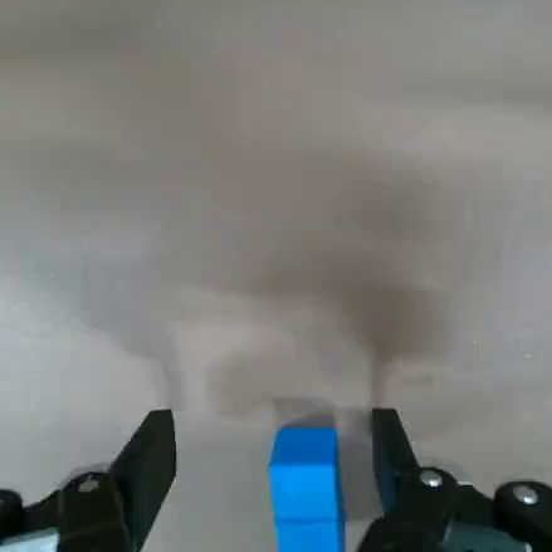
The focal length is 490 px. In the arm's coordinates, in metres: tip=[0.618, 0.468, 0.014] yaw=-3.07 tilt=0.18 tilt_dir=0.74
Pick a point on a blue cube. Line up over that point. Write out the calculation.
Blue cube: pixel (306, 469)
Going straight down, the gripper lands at: (276, 422)
Gap right in the picture ≈ 0.012 m
Gap up in the picture ≈ -0.004 m
Picture right, in the arm's axes = (cos(yaw), sin(yaw)) = (cos(-3.07), sin(-3.07)) = (-0.997, -0.072)
Picture up, in the arm's axes = (-sin(yaw), cos(yaw)) = (0.072, -0.997)
Move = gap right × picture right + gap up × picture up = 0.012 × (-0.997, -0.072) + (-0.004) × (0.072, -0.997) = (-0.012, 0.003) m
Target = tip + move = (0.618, 0.468) + (-0.012, 0.003) = (0.606, 0.471) m
Length of the move = √((-0.012)² + 0.003²) = 0.012 m
Lined up to begin with (within 0.02 m)? 0.012 < 0.02, so yes
